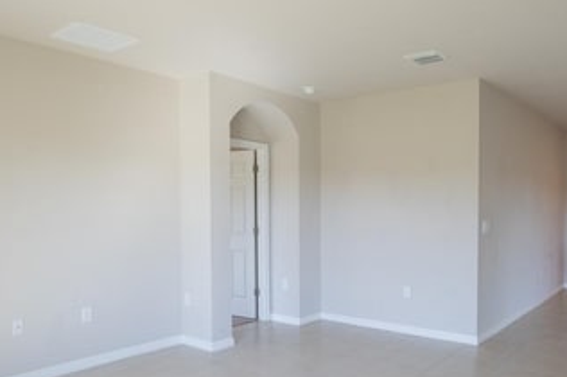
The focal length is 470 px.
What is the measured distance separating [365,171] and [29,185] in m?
3.19

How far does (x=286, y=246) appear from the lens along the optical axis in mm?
5724

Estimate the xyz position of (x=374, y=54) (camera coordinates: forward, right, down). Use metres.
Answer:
(3.95, 0.78, -1.10)

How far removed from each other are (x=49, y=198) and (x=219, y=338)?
1.90 m

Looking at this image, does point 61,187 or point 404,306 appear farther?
point 404,306

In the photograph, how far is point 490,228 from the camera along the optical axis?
4.72m

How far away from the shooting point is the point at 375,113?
17.5ft

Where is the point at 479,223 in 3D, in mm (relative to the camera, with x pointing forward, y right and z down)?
(4466, 1973, 353)

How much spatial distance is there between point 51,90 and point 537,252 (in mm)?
5981

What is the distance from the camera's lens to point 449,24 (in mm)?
3225

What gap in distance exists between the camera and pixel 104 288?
444cm

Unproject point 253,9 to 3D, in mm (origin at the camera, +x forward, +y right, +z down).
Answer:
(3174, -155, -1120)

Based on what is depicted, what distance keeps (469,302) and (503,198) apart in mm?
1346

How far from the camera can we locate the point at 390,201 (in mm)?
5156

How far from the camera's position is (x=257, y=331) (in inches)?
209

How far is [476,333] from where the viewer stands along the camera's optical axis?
4.40 metres

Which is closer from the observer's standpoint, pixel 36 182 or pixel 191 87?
pixel 36 182

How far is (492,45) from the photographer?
358 cm

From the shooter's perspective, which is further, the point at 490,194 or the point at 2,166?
the point at 490,194

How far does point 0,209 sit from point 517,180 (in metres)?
5.19

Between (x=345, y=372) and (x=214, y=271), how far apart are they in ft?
5.15
